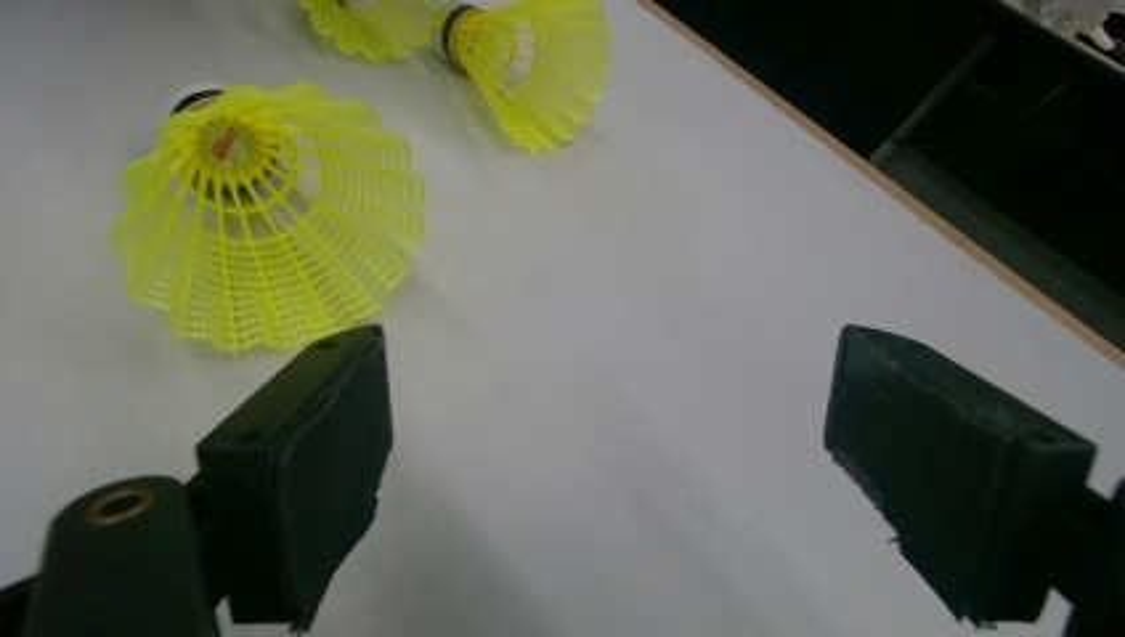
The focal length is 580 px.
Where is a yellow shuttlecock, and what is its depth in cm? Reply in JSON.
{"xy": [266, 232], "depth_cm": 16.2}
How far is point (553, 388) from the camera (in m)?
0.168
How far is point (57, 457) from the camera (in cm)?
11.0
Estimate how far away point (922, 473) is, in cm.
7.6
